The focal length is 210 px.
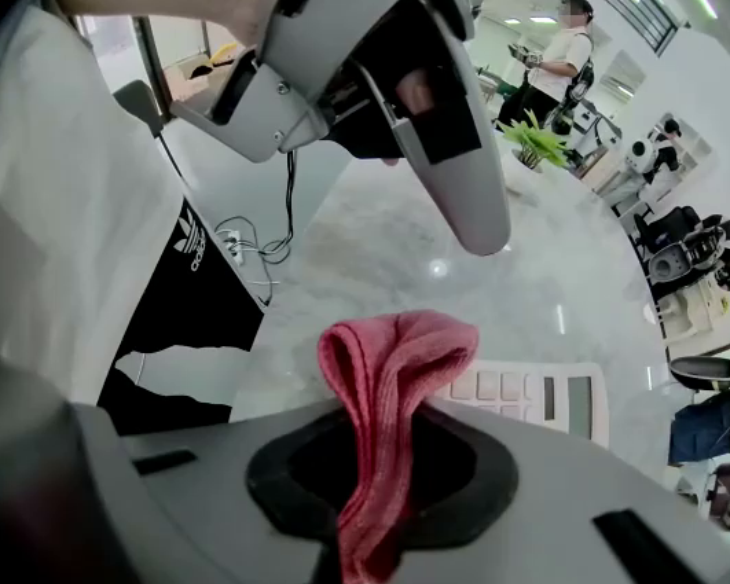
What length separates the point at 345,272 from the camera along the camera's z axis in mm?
153

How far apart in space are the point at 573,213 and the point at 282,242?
1147 mm

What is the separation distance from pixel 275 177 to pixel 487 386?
150.4cm

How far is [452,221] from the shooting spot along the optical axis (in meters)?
0.080

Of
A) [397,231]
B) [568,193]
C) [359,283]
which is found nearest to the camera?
[359,283]

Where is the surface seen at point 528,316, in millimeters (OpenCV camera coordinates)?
(145, 22, 151)

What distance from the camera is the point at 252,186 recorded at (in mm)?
1179

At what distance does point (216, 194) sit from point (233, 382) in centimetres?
114.2

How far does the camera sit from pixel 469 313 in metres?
0.147

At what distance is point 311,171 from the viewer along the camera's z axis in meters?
1.221

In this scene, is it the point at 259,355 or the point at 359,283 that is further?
the point at 359,283

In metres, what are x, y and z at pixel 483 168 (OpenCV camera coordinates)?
(0.041, -0.045, 0.060)

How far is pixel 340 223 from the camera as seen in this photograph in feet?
0.565

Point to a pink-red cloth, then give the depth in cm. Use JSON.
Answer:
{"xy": [395, 363], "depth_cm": 8.7}

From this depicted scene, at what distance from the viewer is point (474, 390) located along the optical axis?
4.25 inches

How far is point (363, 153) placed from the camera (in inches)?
5.67

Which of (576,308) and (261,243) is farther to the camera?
(261,243)

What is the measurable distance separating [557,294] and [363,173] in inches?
9.60
